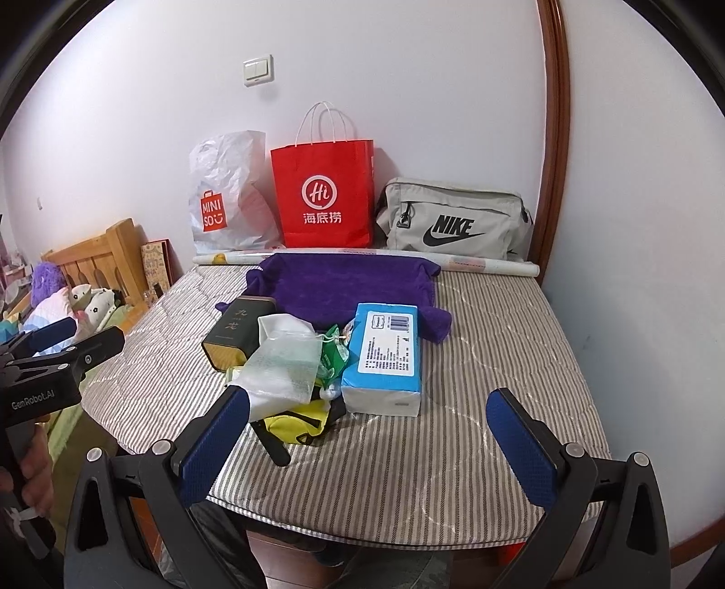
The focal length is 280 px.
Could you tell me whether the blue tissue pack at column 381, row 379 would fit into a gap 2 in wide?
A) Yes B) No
B) No
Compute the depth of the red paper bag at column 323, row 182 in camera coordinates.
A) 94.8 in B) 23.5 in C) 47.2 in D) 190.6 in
B) 23.5 in
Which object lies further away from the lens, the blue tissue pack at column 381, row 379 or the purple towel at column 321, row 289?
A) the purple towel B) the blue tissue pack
A) the purple towel
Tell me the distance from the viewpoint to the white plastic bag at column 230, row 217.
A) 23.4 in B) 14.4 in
A) 23.4 in
